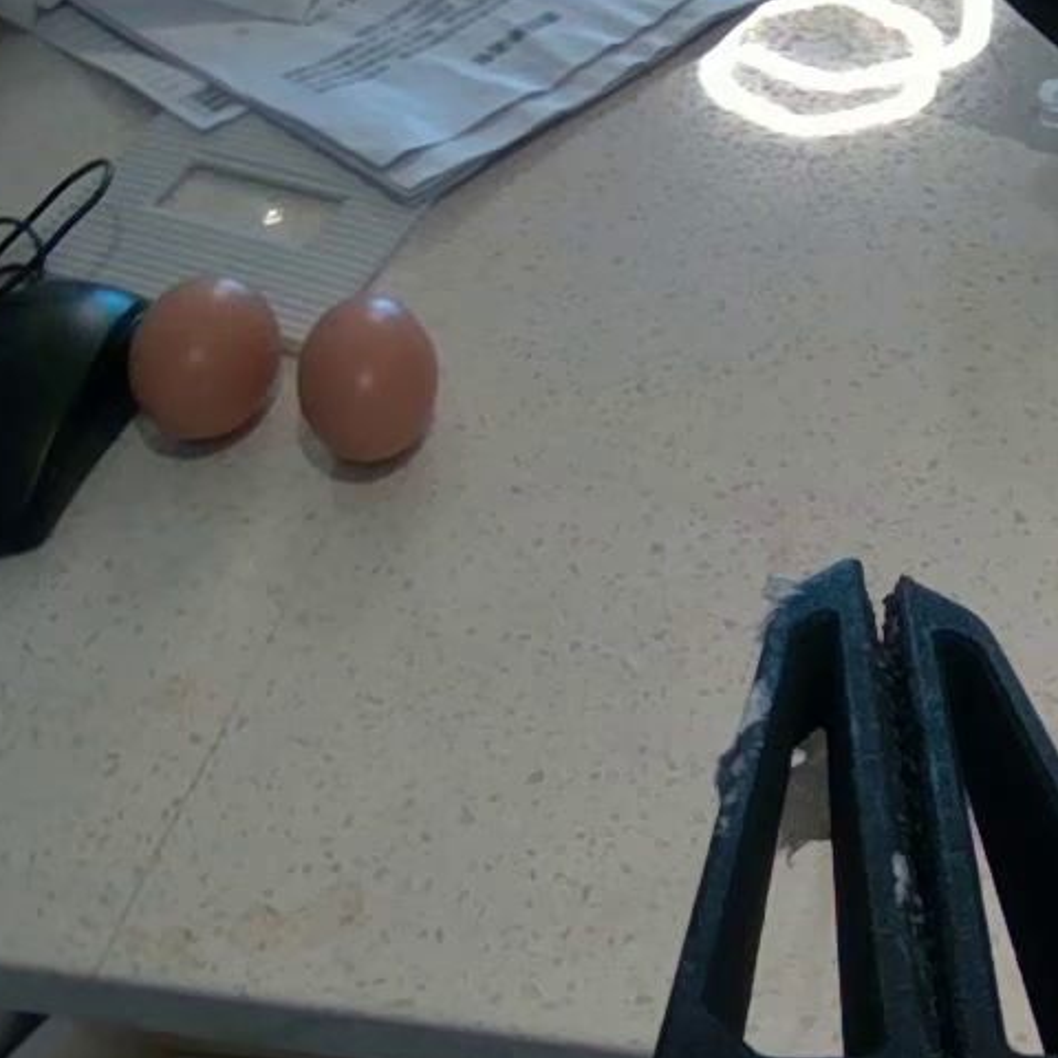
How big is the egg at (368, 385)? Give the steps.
Actual span ≈ 5.4 cm
Edge pixels: (368, 296), (368, 461)
Span in the image = 461 - 296 = 165 px
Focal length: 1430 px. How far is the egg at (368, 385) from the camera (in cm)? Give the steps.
Depth = focal length · actual span / span in the image = 1430 · 5.4 / 165 = 46.8 cm
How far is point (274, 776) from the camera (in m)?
0.406
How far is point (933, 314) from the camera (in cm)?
51.0
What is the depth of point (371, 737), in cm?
41.2
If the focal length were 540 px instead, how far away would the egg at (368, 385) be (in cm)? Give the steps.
Depth = focal length · actual span / span in the image = 540 · 5.4 / 165 = 17.7 cm
